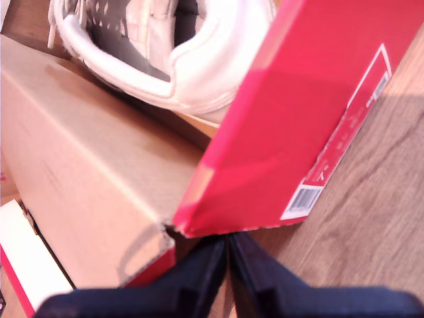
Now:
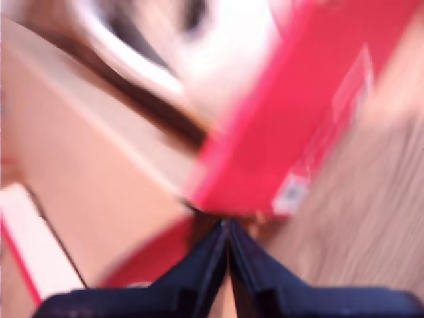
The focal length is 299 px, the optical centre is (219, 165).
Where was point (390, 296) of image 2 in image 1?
on the gripper
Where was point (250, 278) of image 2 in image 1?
on the gripper
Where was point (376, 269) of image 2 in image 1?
[403, 275]
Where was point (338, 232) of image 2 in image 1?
[360, 234]
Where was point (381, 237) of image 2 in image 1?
[408, 240]
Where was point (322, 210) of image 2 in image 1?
[342, 210]
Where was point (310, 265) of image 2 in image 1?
[329, 270]
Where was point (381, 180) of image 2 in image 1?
[407, 177]
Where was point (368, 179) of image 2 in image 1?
[393, 176]
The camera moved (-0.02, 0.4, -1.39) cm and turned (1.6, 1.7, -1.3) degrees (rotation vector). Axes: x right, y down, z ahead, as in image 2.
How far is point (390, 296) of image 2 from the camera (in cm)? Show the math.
Match in image 1: it moves with the camera, so can't triangulate
Depth by eye ≈ 5.5 cm
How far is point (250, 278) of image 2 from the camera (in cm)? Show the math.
Match in image 1: it moves with the camera, so can't triangulate
Depth by eye ≈ 8.3 cm
